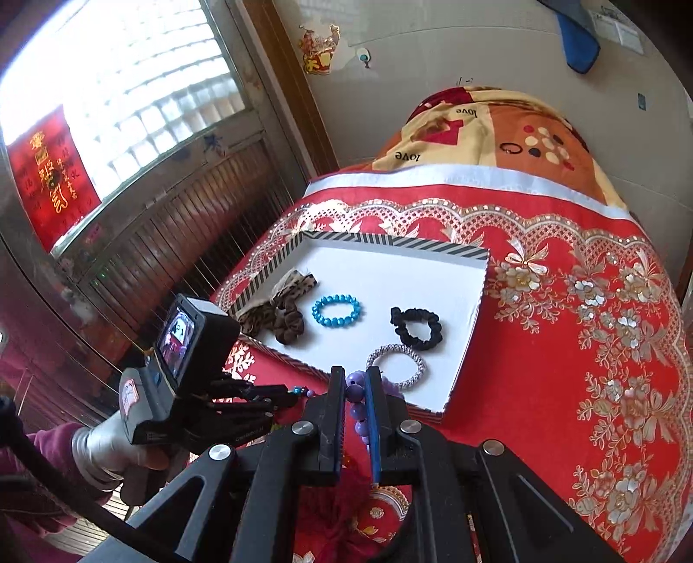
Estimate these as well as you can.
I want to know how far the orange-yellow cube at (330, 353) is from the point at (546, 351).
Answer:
I'd need a view that shows the orange-yellow cube, and this one doesn't.
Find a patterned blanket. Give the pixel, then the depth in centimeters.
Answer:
(498, 126), 43.6 cm
